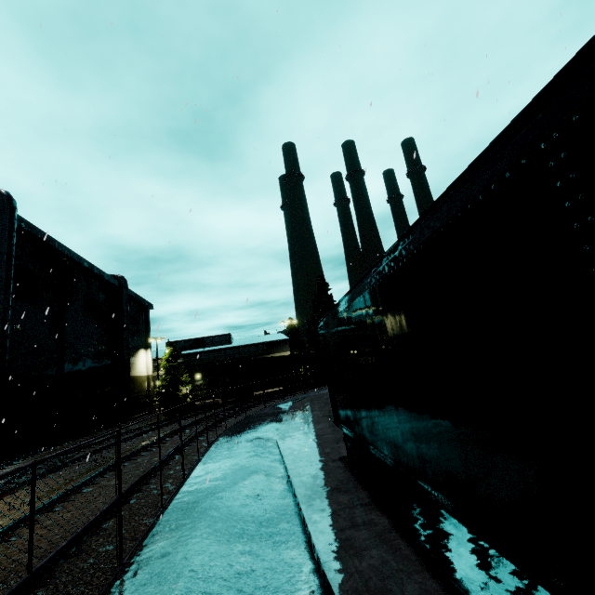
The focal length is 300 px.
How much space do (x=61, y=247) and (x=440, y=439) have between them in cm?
3089

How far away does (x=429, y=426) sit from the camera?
320cm

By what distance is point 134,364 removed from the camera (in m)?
39.1

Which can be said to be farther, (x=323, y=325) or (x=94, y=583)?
(x=323, y=325)

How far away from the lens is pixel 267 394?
34750mm

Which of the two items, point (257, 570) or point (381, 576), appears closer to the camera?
point (381, 576)

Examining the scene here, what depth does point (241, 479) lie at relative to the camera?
818 centimetres

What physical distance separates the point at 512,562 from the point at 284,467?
7539 mm

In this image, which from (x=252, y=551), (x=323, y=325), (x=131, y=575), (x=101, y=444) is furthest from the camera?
(x=101, y=444)

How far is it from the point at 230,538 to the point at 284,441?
5.63m

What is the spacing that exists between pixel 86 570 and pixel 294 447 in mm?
6169

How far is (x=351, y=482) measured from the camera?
251 inches

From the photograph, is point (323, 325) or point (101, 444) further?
point (101, 444)

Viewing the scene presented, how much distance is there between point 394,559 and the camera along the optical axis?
379cm

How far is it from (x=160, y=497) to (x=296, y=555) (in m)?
4.26

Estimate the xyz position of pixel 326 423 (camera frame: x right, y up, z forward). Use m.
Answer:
(1.28, -5.48, 12.95)

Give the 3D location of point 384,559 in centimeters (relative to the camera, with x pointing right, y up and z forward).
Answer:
(112, -336, 382)

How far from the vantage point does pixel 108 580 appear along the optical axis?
4.45m

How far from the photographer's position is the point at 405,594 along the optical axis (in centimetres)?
321

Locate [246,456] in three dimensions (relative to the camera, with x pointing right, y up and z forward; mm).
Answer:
(-1751, -5510, 10281)

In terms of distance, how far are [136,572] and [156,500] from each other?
9.28 ft

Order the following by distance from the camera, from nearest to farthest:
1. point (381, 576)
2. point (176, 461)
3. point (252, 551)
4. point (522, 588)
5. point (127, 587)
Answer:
point (522, 588)
point (381, 576)
point (127, 587)
point (252, 551)
point (176, 461)

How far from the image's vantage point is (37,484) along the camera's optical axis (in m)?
10.5
